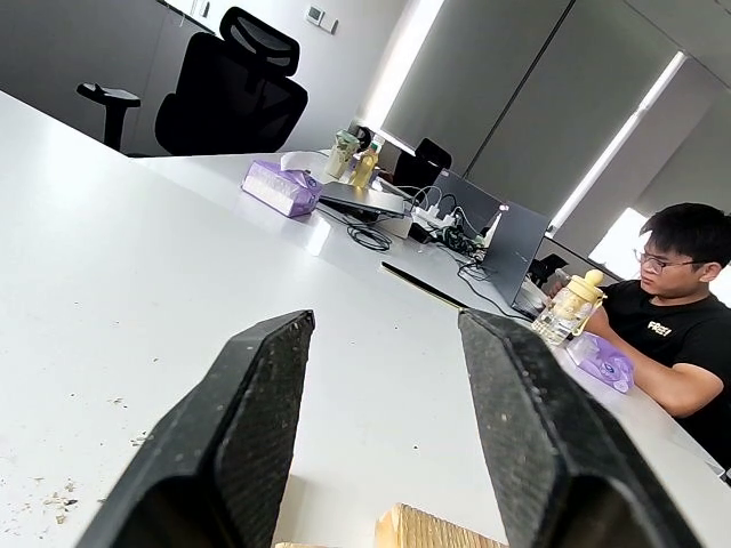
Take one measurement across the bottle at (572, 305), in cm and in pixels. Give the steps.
Real size: about 8.1 cm
Endpoints: (558, 293), (587, 318)
Size in the image = sqrt((587 - 558)^2 + (318 - 293)^2) = 38 px
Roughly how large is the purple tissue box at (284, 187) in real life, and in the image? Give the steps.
Real size: about 12.9 cm
Endpoints: (250, 168), (315, 205)
Size in the image = sqrt((315 - 250)^2 + (205 - 168)^2) = 75 px
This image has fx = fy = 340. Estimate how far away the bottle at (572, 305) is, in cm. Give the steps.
Depth = focal length * real size / size in the image = 340 * 8.1 / 38 = 72.5 cm
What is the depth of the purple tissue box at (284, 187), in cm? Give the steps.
Depth = focal length * real size / size in the image = 340 * 12.9 / 75 = 58.5 cm
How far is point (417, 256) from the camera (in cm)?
86.3
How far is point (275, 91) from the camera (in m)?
1.501
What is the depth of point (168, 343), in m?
0.245
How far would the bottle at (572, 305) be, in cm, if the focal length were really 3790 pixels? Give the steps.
Depth = focal length * real size / size in the image = 3790 * 8.1 / 38 = 807.9 cm
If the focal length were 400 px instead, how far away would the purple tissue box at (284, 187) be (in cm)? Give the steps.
Depth = focal length * real size / size in the image = 400 * 12.9 / 75 = 68.8 cm
